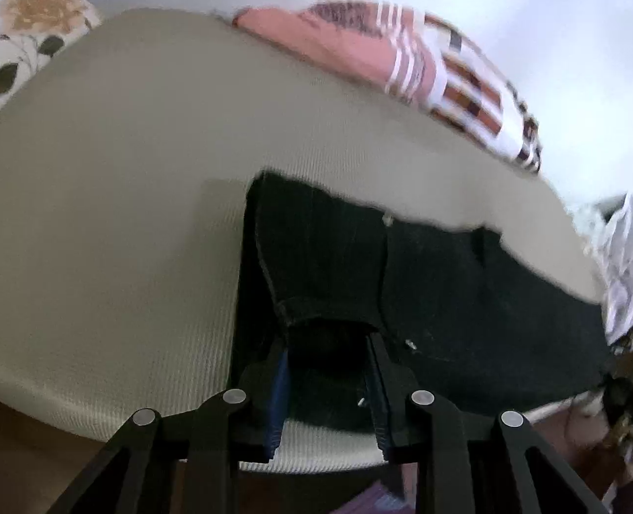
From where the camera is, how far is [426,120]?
0.475 m

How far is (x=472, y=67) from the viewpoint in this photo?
1.513ft

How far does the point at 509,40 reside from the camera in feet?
1.546

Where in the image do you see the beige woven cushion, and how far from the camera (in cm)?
[104,223], 19.2 cm

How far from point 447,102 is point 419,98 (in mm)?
56

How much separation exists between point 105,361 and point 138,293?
0.053 metres

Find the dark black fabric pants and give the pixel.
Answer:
(424, 290)

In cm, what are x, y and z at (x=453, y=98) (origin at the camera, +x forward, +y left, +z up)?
(44.6, -24.0, 28.3)

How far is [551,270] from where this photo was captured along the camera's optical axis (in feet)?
1.471

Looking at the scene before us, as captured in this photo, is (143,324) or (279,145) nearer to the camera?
(143,324)

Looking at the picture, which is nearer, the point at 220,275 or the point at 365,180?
the point at 220,275

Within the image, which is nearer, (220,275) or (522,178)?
(220,275)

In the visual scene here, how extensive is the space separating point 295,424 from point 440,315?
155 millimetres

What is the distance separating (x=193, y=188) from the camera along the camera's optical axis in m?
0.238

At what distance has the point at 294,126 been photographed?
0.327 meters

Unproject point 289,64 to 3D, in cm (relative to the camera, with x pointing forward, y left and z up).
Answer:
(40.2, 4.4, 30.1)

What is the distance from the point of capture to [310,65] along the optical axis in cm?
42.4

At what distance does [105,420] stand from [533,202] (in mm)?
785

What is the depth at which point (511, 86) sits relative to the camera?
57.2 cm
